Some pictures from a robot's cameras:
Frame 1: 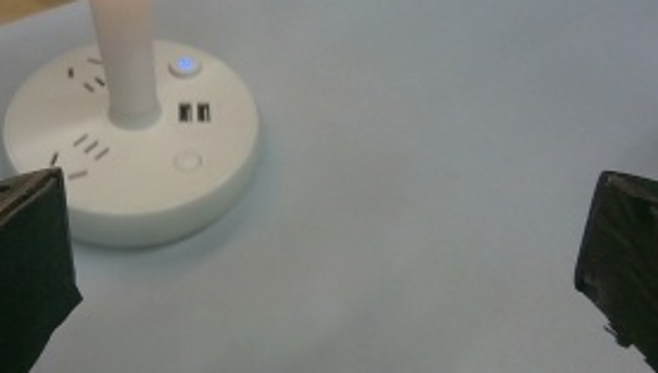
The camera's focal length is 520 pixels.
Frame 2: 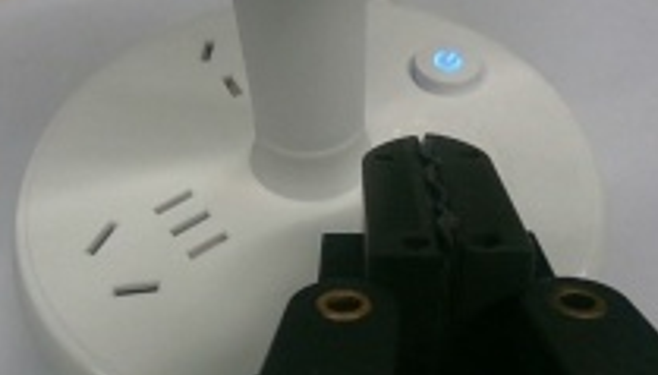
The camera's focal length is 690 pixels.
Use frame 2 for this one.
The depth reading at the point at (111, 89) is 6.1 in.
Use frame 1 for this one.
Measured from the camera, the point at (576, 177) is 12.0 in away.
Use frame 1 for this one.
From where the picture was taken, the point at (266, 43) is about 12.9 in away.
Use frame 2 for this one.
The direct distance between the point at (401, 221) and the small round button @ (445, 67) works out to 3.0 in.
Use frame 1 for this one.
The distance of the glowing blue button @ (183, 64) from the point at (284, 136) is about 2.6 in.
